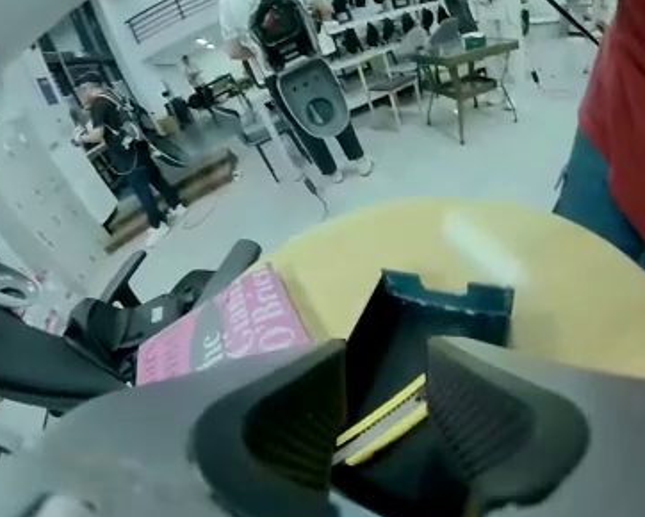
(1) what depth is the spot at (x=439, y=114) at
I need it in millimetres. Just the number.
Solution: 2178
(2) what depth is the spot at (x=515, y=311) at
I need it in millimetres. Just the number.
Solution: 233
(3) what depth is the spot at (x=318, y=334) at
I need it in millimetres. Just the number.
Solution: 341
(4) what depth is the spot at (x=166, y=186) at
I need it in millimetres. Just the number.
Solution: 2717
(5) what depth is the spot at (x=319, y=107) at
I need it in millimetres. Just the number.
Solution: 1546
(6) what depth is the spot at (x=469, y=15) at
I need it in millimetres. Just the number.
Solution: 1795
